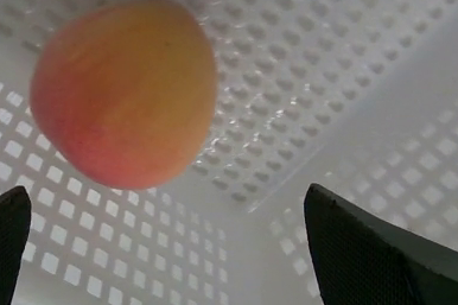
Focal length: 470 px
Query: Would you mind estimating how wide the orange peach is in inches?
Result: Close to 2.9 inches.
